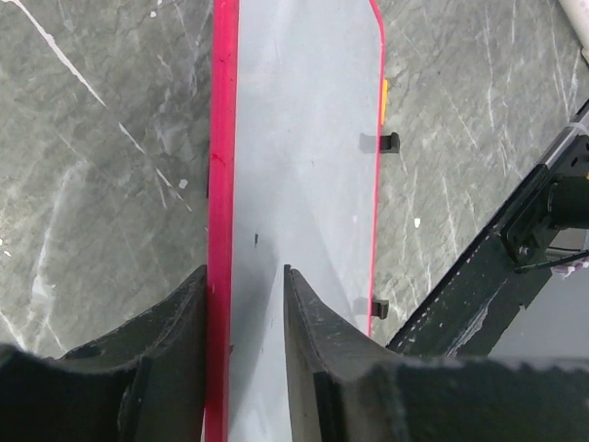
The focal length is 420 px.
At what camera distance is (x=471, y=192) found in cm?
47.6

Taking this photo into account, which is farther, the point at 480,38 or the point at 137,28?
the point at 480,38

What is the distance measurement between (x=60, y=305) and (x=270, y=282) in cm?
19.1

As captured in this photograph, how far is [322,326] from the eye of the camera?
9.1 cm

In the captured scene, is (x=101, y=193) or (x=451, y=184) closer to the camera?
(x=101, y=193)

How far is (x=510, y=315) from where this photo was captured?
52.1cm

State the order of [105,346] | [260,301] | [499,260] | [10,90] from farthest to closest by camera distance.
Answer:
1. [499,260]
2. [10,90]
3. [260,301]
4. [105,346]

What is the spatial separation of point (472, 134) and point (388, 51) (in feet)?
0.46

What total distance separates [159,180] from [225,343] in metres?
0.20

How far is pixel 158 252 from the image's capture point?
30.8 centimetres

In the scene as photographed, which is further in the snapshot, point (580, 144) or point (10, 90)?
point (580, 144)

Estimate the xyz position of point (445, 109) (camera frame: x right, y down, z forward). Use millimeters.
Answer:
(155, -115, 446)

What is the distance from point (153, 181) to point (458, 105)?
1.082 feet

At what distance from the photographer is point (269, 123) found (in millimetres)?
161

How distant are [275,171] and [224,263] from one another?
5.1cm

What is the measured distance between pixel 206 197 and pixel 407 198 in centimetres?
20.9

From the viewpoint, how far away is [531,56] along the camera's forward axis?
513 mm

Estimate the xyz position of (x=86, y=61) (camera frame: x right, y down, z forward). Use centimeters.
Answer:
(-14.0, -10.7, 27.5)

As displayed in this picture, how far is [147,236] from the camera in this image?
30.3cm

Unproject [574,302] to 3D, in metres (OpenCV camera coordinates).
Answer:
(0.384, 0.113, 0.596)

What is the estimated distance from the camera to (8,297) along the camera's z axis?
10.25 inches

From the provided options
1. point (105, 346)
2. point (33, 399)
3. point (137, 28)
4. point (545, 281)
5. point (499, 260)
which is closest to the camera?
point (33, 399)

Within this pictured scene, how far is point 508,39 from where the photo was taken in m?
0.49
